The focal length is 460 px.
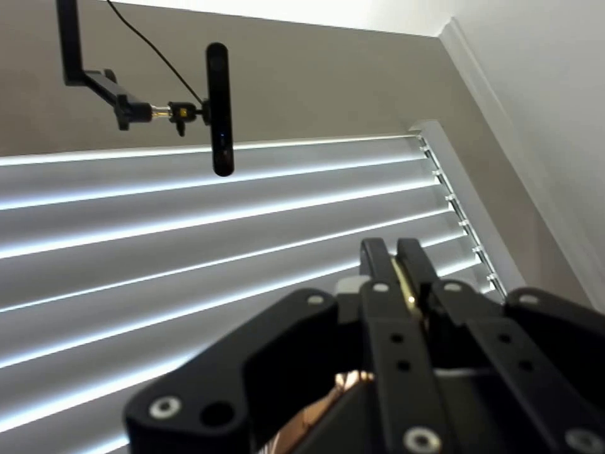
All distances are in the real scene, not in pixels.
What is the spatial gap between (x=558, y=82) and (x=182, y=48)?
39.24 inches

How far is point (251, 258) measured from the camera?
0.862 meters

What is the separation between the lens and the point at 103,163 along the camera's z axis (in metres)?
0.803

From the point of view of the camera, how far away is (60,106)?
2.681 feet

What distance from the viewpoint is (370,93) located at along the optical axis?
48.85 inches

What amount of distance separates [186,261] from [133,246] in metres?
0.090

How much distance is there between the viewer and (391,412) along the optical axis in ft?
0.244

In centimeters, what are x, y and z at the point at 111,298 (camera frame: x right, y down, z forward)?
(-29.4, 11.1, 71.9)

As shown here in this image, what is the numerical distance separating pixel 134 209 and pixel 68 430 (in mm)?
349

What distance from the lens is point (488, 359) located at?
0.300 feet

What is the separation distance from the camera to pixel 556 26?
122.4 cm

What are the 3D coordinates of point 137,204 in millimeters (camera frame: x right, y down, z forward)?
(-284, -39, 803)

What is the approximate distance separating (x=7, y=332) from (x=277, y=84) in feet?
2.441

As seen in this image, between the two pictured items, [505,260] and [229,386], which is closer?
[229,386]

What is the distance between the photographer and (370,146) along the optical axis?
3.788 ft

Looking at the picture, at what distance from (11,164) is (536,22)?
1.309m

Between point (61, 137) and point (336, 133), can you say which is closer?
point (61, 137)

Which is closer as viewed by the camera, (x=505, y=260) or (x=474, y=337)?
(x=474, y=337)

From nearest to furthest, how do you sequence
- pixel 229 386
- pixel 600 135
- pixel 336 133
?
pixel 229 386, pixel 336 133, pixel 600 135

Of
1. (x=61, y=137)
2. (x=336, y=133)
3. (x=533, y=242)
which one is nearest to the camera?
(x=61, y=137)

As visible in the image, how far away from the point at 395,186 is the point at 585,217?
0.604 m

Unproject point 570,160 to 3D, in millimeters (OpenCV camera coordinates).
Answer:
(757, -188, 1296)

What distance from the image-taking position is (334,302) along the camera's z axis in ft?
0.393
